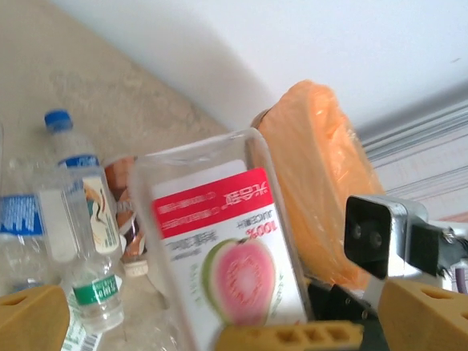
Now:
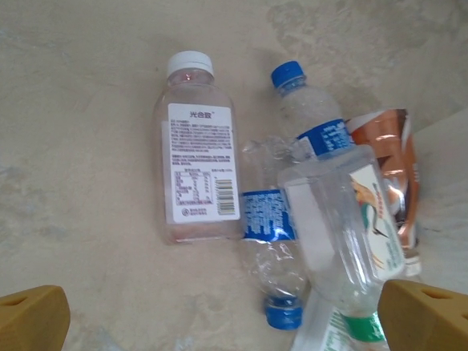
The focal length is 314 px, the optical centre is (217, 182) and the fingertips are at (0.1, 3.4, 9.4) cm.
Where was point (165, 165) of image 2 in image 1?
out of view
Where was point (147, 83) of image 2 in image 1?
out of view
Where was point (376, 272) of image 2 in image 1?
[95, 247]
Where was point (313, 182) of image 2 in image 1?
[58, 185]
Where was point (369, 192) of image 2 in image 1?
[96, 194]
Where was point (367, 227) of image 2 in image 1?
[91, 216]
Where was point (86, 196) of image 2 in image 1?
out of view
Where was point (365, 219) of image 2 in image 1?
[90, 210]
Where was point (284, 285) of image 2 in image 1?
[31, 277]
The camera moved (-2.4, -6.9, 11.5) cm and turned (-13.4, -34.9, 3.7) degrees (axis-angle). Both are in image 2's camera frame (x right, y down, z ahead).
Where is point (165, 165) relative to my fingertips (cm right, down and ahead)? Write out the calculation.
In image 1: out of view, so can't triangulate
Depth by eye ~ 23.8 cm
Right of the camera = (x - centre x) * depth / focal length = (165 - 217) * 23.8 / 314 = -3.9 cm
Down from the camera = (y - centre y) * depth / focal length = (165 - 182) * 23.8 / 314 = -1.3 cm
From the fingertips = (right, down, depth) - fingertips = (-3.9, -1.3, 23.8) - (0.1, 3.4, 9.4) = (-4.0, -4.7, 14.4) cm
Would closing now pinch that exact spot? no
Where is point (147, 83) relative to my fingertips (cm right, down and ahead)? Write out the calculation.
In image 1: out of view, so can't triangulate
Depth by eye ~ 28.5 cm
Right of the camera = (x - centre x) * depth / focal length = (147 - 217) * 28.5 / 314 = -6.4 cm
Down from the camera = (y - centre y) * depth / focal length = (83 - 182) * 28.5 / 314 = -9.0 cm
From the fingertips = (right, down, depth) - fingertips = (-6.4, -9.0, 28.5) - (0.1, 3.4, 9.4) = (-6.5, -12.4, 19.1) cm
Would closing now pinch that exact spot? no
